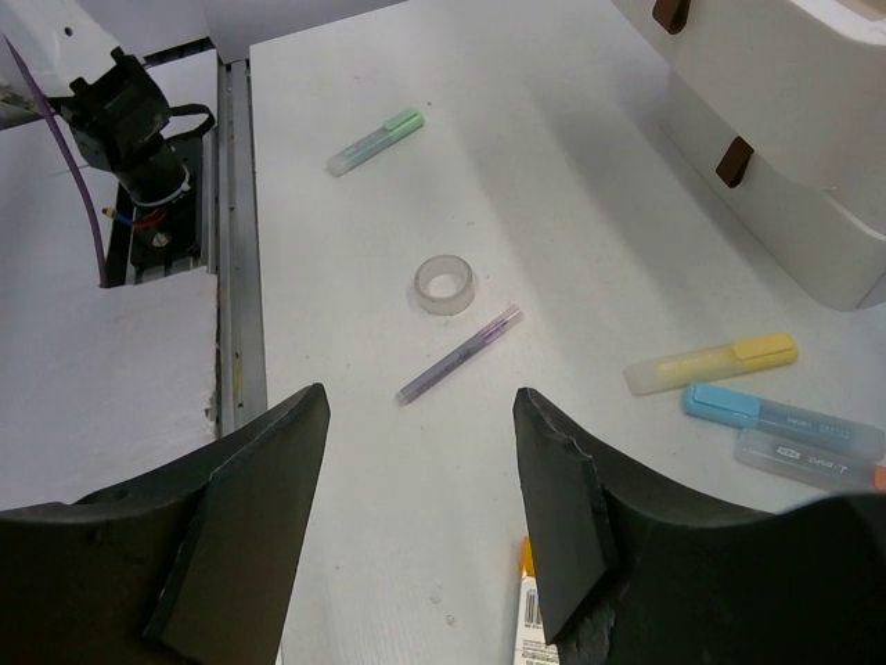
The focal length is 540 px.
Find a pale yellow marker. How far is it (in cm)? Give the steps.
Location: (767, 352)
Opposite edges: (627, 382), (795, 345)
Span in the image = sqrt((795 - 627)^2 + (382 - 345)^2) = 172 px
Real span ≈ 11.6 cm
Depth = focal length * real span / span in the image = 540 * 11.6 / 172 = 36.4 cm
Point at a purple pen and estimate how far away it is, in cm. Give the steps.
Location: (512, 317)
Opposite edges: (398, 402), (520, 310)
Span in the image = sqrt((520 - 398)^2 + (402 - 310)^2) = 153 px
Real span ≈ 12.2 cm
Depth = focal length * real span / span in the image = 540 * 12.2 / 153 = 43.1 cm
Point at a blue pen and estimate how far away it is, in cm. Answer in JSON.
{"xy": [706, 401], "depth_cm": 36.2}
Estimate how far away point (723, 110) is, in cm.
32.0
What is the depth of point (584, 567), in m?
0.081
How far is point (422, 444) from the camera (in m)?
0.393
